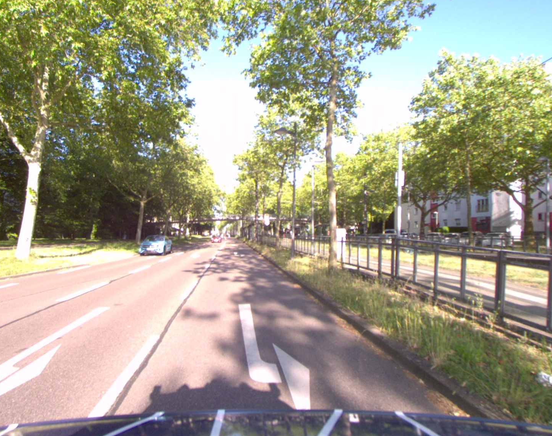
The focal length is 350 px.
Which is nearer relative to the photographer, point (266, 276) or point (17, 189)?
point (266, 276)

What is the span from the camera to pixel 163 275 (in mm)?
13421

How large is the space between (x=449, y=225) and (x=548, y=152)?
38.9 m

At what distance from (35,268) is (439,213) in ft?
224

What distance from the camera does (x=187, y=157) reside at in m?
32.3

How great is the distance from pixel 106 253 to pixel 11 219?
12.9 meters

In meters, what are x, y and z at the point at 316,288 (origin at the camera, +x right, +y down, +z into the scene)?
(0.92, 1.77, 8.82)

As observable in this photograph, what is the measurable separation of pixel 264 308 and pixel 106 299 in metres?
4.33

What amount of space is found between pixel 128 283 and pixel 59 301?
305cm

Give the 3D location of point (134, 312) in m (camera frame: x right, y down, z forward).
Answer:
(-3.14, 2.07, 7.05)

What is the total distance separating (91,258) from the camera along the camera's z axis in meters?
19.5

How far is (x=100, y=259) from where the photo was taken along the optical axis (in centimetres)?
1968

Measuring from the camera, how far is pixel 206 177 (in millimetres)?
48544

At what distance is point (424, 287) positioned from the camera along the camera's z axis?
26.9 ft

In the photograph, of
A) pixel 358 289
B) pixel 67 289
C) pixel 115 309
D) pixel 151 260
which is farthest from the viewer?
pixel 151 260

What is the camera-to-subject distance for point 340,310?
672 cm

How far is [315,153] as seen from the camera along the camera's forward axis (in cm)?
2114

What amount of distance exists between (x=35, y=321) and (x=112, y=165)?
115 ft

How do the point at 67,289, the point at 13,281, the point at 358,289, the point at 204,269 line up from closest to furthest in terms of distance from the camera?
the point at 358,289 < the point at 67,289 < the point at 13,281 < the point at 204,269

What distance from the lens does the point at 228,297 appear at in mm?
8805

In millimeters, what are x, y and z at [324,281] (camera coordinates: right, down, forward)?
(1223, 1755, 9743)

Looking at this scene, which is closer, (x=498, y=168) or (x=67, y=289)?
(x=67, y=289)

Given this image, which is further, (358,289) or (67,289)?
(67,289)
